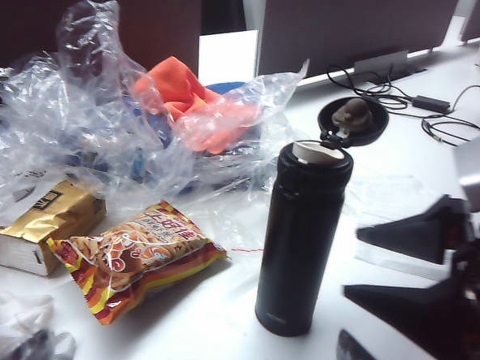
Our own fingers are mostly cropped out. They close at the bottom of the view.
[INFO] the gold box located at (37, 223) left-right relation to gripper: left
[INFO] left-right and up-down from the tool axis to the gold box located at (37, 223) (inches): left 8.5; down 6.3
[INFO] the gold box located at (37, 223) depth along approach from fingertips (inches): 11.8
